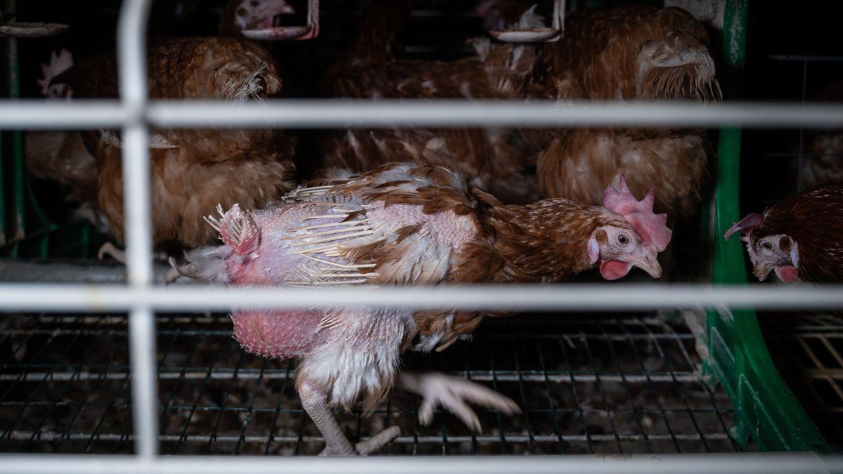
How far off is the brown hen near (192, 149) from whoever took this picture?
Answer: The camera is 78.9 centimeters from the brown hen near (192, 149).
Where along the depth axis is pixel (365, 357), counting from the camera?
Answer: Pixel (365, 357) sits about 65.2 centimeters away.
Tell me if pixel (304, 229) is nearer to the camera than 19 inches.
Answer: No.
